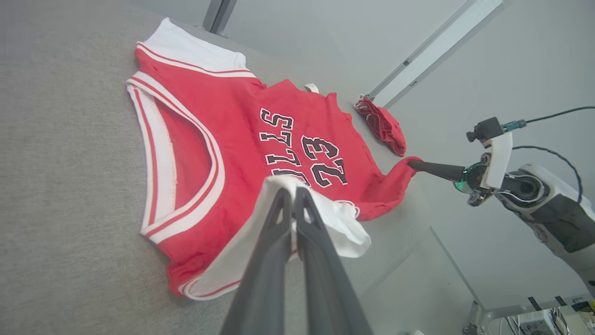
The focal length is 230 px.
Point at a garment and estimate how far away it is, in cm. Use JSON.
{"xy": [234, 130], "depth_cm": 27.2}
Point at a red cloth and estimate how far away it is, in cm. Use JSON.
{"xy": [383, 123], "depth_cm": 56.9}
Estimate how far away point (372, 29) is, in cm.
91.9
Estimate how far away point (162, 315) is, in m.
0.15
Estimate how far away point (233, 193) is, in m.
0.22
